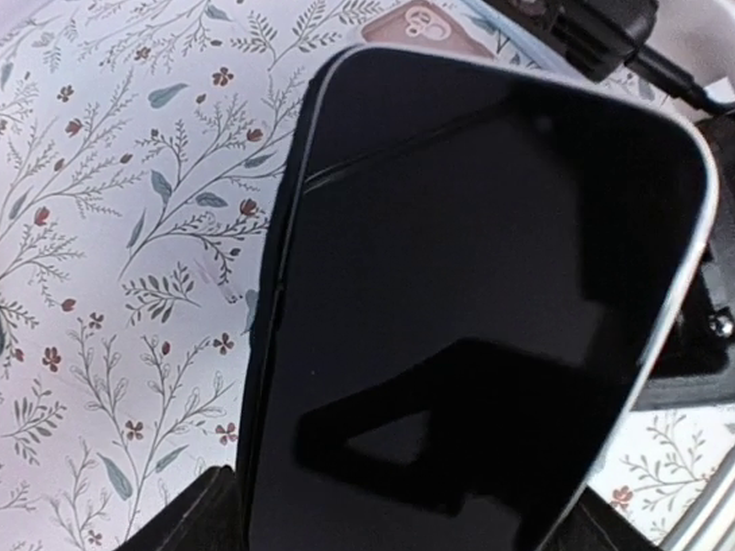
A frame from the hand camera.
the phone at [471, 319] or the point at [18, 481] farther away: the point at [18, 481]
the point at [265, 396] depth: 95 millimetres
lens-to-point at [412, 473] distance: 83 millimetres
